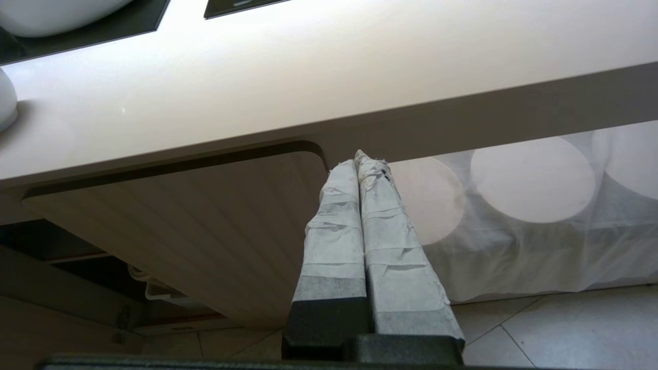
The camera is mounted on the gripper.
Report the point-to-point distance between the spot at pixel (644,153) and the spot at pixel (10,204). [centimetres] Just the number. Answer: 113.1
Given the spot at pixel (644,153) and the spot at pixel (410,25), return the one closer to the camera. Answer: spot at pixel (410,25)
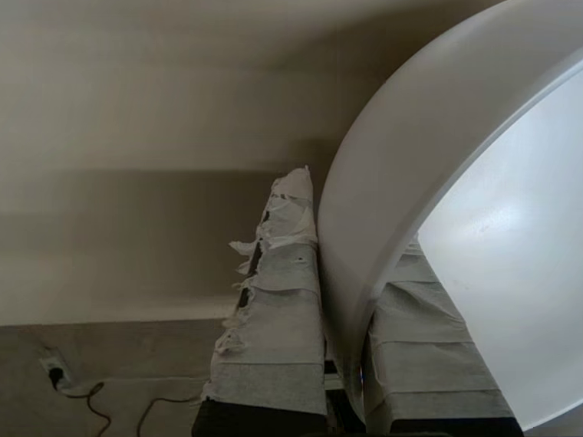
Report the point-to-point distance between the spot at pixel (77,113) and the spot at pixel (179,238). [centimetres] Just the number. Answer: 5.5
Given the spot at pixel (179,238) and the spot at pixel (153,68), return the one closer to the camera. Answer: spot at pixel (153,68)
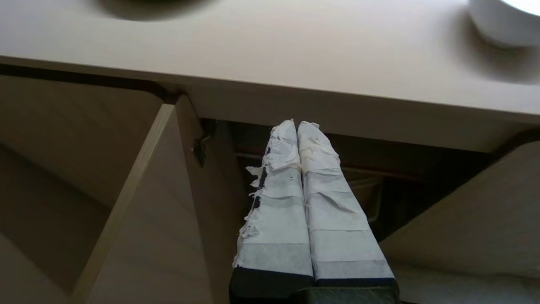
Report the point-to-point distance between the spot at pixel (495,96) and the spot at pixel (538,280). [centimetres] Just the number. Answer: 110.8
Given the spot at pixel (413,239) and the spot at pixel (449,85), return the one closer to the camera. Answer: spot at pixel (449,85)
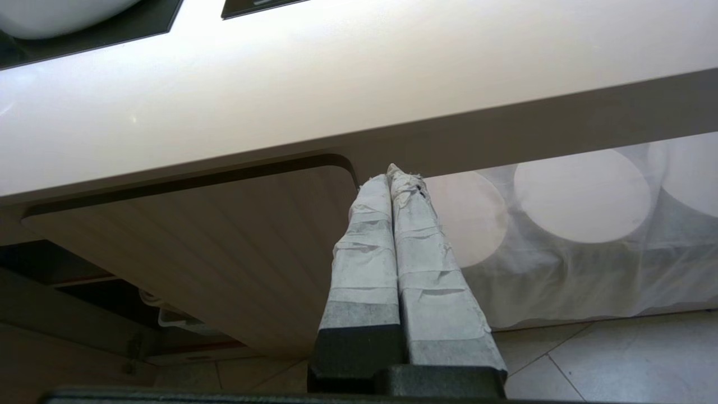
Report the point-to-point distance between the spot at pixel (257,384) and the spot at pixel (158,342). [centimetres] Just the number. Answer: 35.1
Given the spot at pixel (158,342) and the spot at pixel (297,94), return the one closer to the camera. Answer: spot at pixel (297,94)
